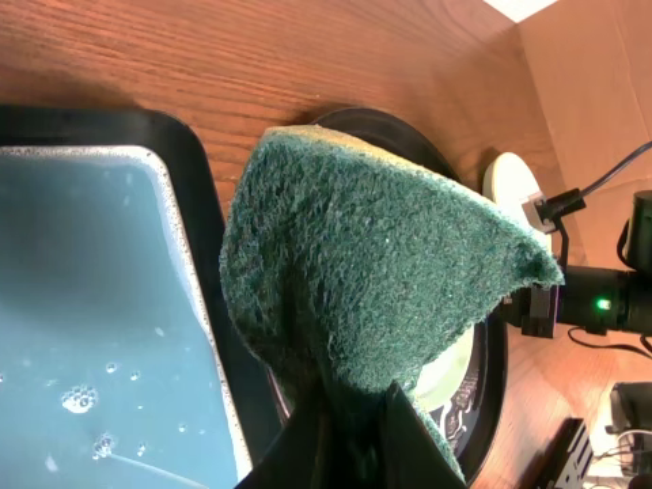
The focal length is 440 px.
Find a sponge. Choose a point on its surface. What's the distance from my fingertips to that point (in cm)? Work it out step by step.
Where the fingertips would meet: pixel (349, 401), depth ≈ 9.5 cm
Sponge: pixel (375, 257), depth ≈ 8.4 cm
Ahead = object depth - fingertip depth = 8.4 - 9.5 = -1.1 cm
Right of the fingertips ≈ 0.5 cm
Down from the fingertips ≈ -3.1 cm
Total distance = √(ahead² + right² + down²) = √((-1.1)² + 0.5² + (-3.1)²) = 3.3 cm
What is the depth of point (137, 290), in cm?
24.2
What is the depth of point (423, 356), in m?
0.089
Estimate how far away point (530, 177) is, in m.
0.725
